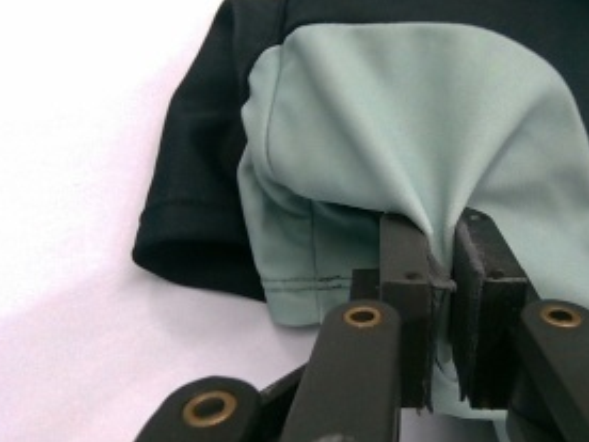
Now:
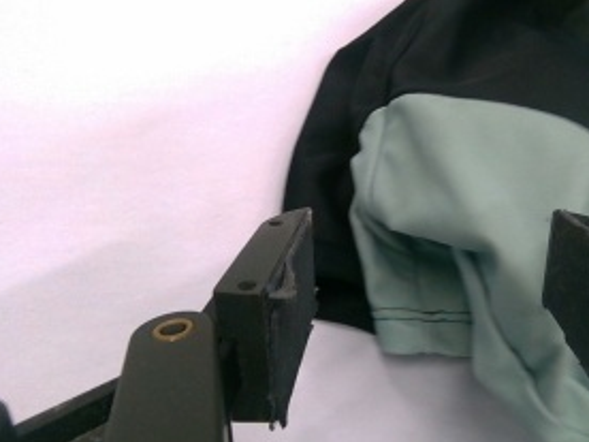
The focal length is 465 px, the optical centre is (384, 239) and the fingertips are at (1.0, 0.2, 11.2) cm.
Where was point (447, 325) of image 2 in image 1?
[341, 292]
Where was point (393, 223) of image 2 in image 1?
[295, 185]
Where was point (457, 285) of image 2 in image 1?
[353, 245]
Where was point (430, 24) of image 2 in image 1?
out of view
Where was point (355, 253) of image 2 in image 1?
[241, 216]
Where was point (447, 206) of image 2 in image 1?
[353, 161]
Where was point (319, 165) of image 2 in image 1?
[198, 123]
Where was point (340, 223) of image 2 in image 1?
[223, 183]
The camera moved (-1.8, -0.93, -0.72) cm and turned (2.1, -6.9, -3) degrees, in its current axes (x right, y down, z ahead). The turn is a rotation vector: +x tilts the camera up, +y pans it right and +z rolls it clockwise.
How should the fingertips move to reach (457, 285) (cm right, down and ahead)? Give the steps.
In image 1: (353, 245)
Lens distortion: small
With the camera's turn undone = (353, 245) rotated by (-2.1, 6.9, 3) degrees = (408, 262)
Disparity in x = 408 - 457 = -49 px
Pixels from centre = 408 - 384 = 24 px
Depth = (focal length · move right - pixels from centre · move ahead) / disparity = (465 · (-1.8) - 24 · (-0.72)) / (-49) = (-837 - (-17.28)) / (-49) = -819.72 / (-49) = 16.7 cm
Right of the camera = (x - centre x) · depth / focal length = (457 - 384) · 16.7 / 465 = 2.6 cm
Down from the camera = (y - centre y) · depth / focal length = (285 - 239) · 16.7 / 465 = 1.7 cm
From the fingertips = (right, down, depth) - fingertips = (2.6, 1.7, 16.7) - (1.0, 0.2, 11.2) = (1.6, 1.5, 5.5) cm
Between the fingers? no
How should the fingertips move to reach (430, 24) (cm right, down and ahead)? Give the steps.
In image 1: out of view, so can't triangulate
Estimated depth ≈ 22.4 cm
Right of the camera = (x - centre x) · depth / focal length = (430 - 384) · 22.4 / 465 = 2.2 cm
Down from the camera = (y - centre y) · depth / focal length = (24 - 239) · 22.4 / 465 = -10.4 cm
From the fingertips = (right, down, depth) - fingertips = (2.2, -10.4, 22.4) - (1.0, 0.2, 11.2) = (1.2, -10.6, 11.2) cm
Between the fingers? no
